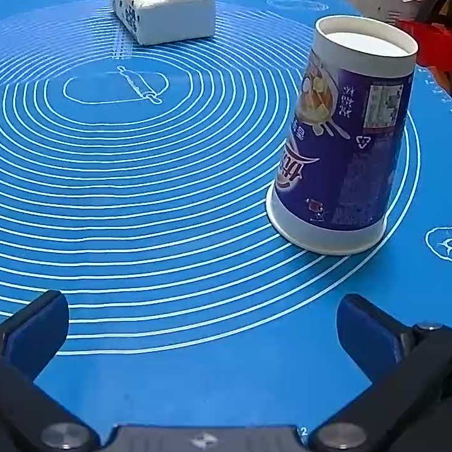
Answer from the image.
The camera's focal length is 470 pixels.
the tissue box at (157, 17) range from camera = 472 mm.
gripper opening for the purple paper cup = 61 mm.
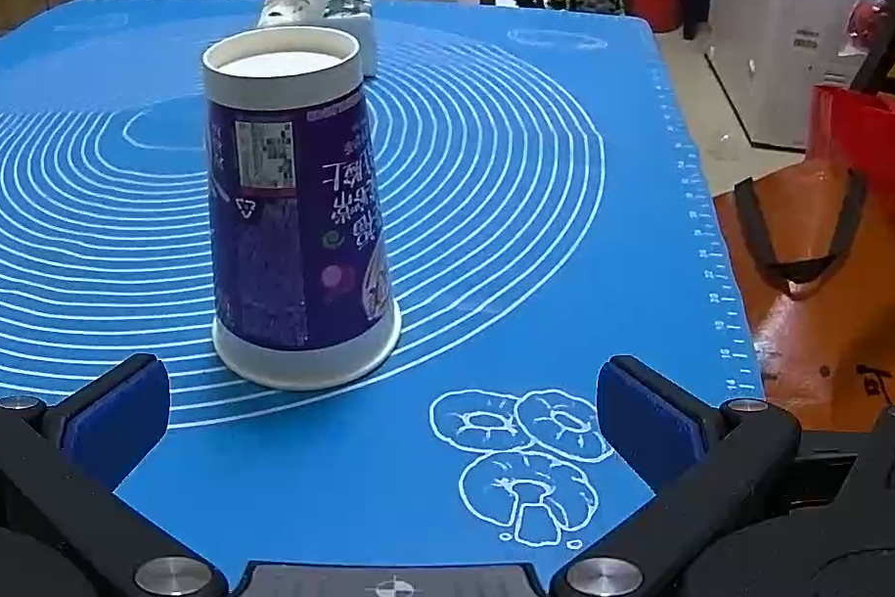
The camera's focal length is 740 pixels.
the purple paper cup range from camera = 264 mm.
